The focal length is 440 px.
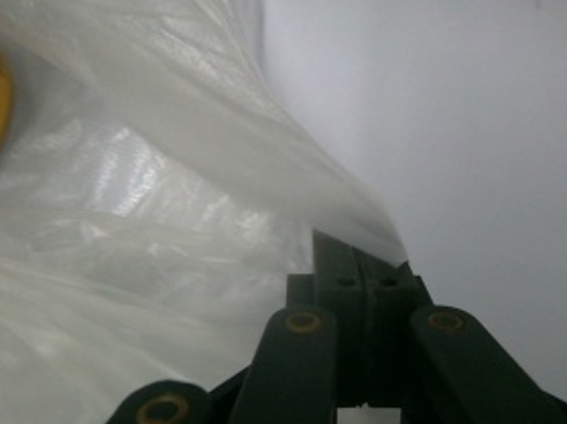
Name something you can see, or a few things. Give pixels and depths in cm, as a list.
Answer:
- bag (129, 183): 15.4 cm

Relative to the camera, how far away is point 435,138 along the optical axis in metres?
0.152

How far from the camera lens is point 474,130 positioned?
15.1 cm

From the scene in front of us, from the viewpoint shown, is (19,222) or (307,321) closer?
(307,321)

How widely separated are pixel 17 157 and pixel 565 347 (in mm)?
199

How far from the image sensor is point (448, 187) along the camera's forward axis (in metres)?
0.149

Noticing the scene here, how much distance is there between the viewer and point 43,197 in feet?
0.509

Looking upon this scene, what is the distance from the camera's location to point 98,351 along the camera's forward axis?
5.40 inches

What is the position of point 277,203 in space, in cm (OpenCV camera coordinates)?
(-0.2, -0.3, 14.3)

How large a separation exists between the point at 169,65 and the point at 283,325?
4.27 inches

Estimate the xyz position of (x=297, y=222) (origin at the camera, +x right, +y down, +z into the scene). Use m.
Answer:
(0.005, 0.003, 0.140)

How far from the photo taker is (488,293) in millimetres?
143

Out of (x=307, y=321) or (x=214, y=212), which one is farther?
(x=214, y=212)

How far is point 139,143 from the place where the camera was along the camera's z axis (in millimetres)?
158

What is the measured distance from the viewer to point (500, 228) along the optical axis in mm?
146

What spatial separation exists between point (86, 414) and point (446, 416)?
11.7cm

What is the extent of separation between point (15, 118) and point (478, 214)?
0.553 ft
